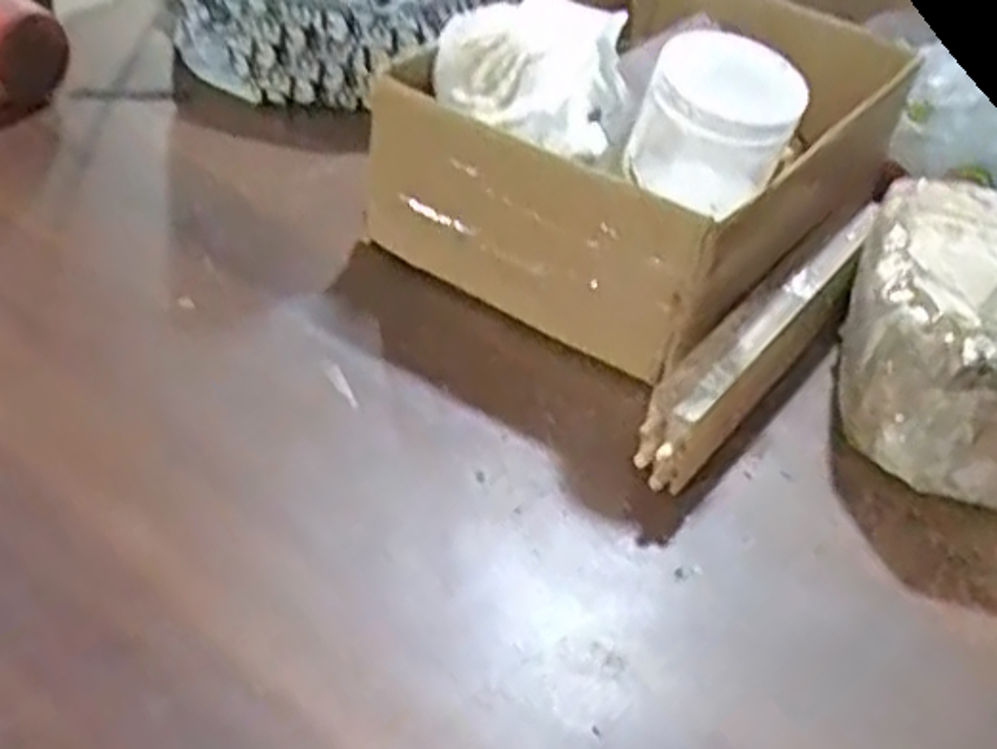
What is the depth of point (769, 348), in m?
0.657
